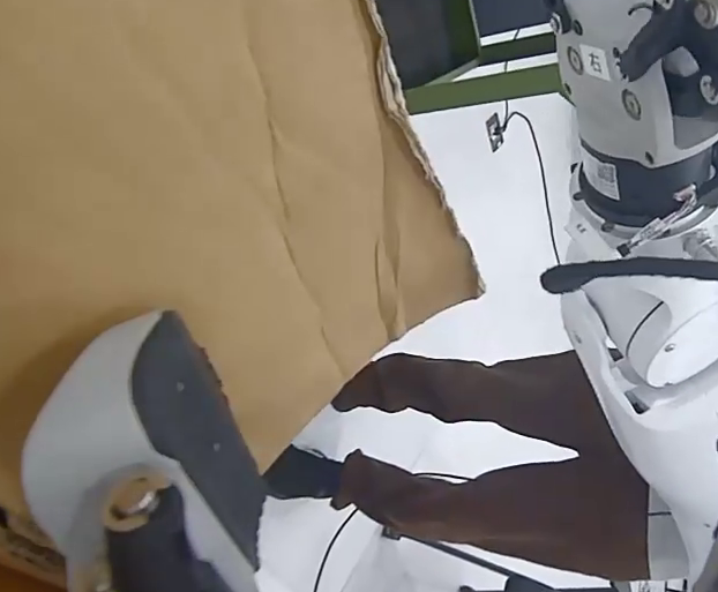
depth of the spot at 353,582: 1.45 meters
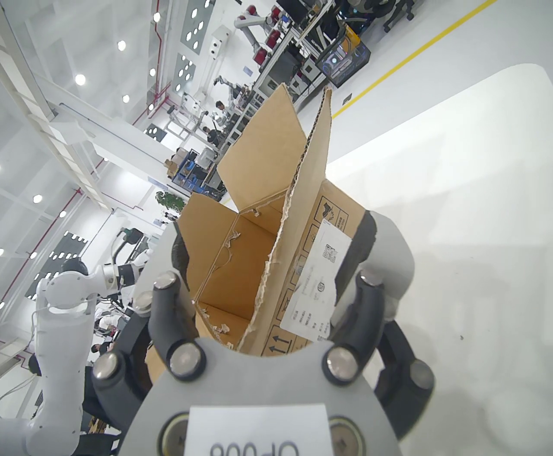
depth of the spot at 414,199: 0.30 meters
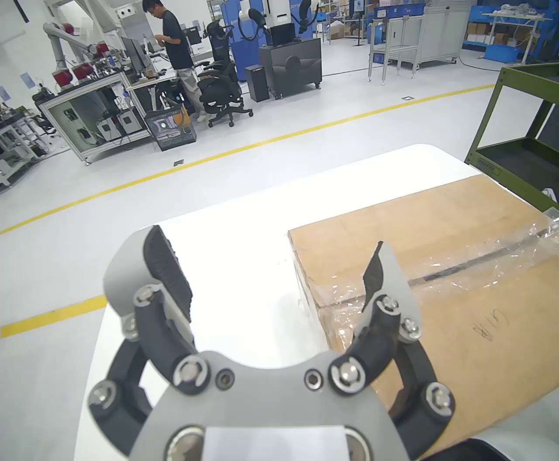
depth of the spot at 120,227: 1.70 meters
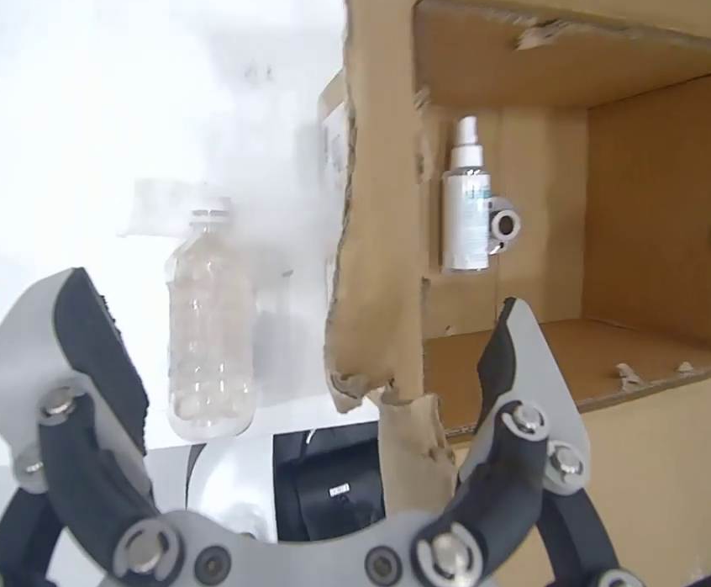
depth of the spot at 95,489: 0.06 meters
